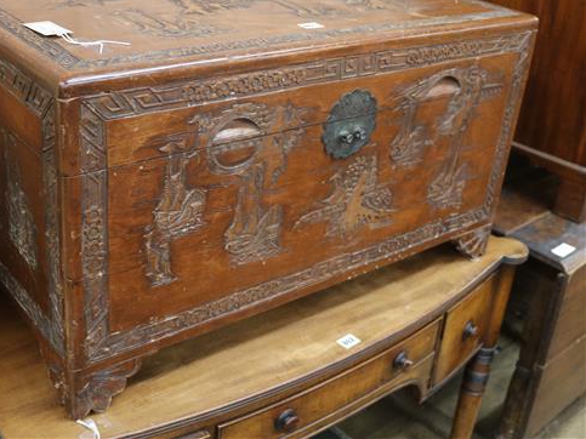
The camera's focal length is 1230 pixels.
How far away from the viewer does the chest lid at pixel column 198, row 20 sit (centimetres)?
Close to 195.9 cm.

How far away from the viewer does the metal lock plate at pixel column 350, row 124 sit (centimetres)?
Close to 198.7 cm.

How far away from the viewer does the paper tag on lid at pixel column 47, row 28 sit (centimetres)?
Close to 181.0 cm.

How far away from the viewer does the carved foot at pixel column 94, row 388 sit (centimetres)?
Close to 184.0 cm.

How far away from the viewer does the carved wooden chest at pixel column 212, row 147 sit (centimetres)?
Close to 182.3 cm.

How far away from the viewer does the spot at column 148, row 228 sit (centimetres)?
Close to 180.5 cm.

